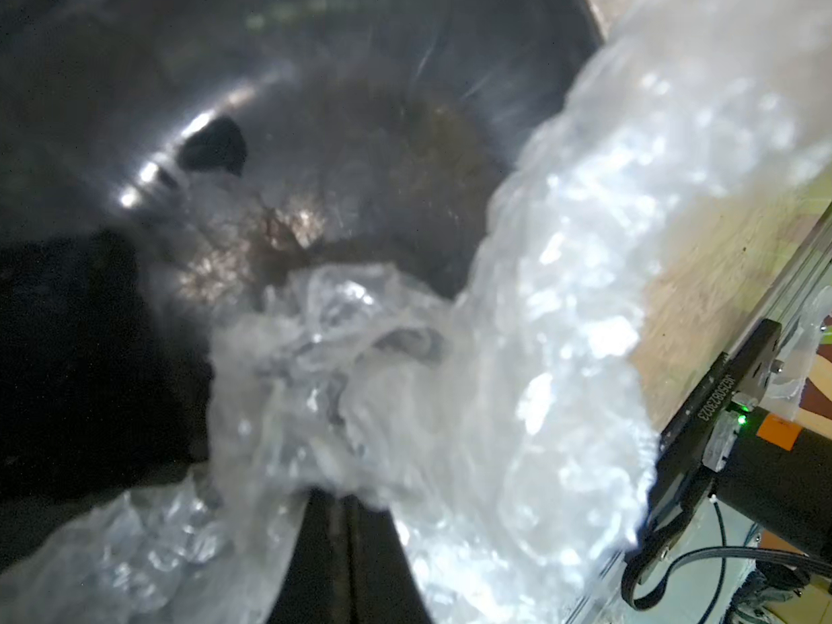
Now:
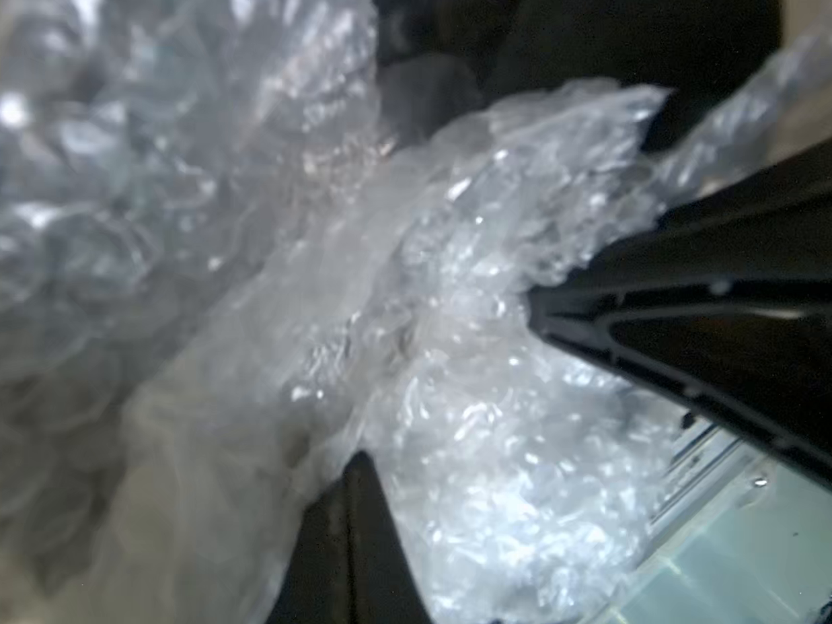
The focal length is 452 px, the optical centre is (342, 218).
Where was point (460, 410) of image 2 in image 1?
out of view
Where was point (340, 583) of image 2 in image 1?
on the gripper
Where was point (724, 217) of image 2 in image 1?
moved
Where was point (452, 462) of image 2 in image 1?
out of view
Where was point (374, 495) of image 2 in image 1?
moved
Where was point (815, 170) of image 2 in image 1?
moved
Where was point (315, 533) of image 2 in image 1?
on the gripper
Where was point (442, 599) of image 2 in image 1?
out of view
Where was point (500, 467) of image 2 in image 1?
out of view
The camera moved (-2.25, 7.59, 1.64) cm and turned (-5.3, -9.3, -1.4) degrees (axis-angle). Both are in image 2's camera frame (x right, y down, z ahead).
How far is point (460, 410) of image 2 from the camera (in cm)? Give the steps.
Match in image 1: out of view, so can't triangulate
Depth by eye ≈ 9.7 cm
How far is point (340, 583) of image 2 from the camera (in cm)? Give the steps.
Match in image 1: it moves with the camera, so can't triangulate
Depth by eye ≈ 6.2 cm
